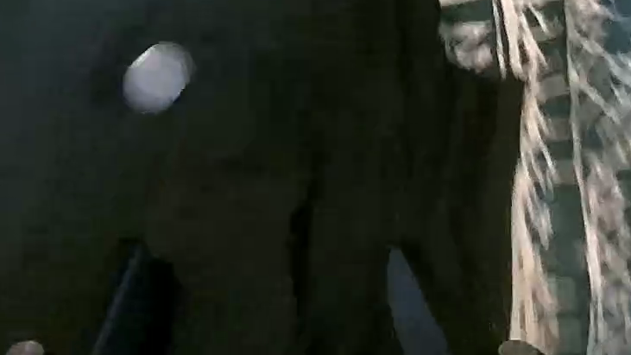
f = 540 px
Query: how wide the metal button near (156, 79) is? Use millimetres.
Result: ~21 millimeters
Query: Depth to the metal button near (156, 79), please. Use millimetres.
Result: ~139 millimeters
